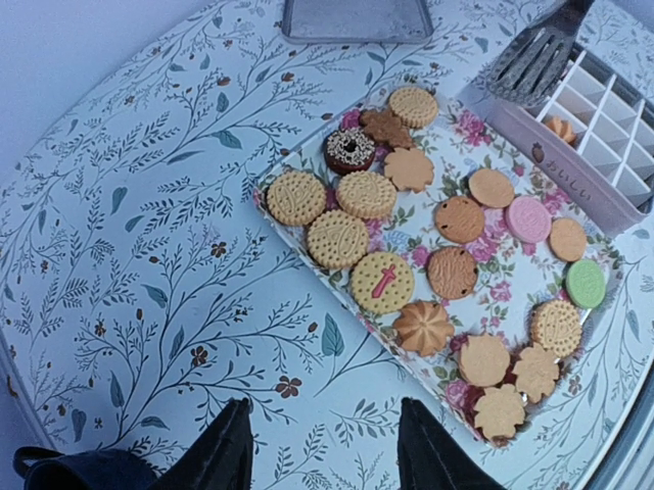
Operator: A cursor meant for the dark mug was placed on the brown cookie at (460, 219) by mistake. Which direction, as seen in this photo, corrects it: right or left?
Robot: left
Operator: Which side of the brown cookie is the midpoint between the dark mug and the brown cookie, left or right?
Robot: left
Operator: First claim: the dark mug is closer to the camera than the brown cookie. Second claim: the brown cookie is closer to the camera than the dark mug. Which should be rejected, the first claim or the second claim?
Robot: the second claim
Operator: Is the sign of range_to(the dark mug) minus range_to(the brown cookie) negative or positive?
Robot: negative
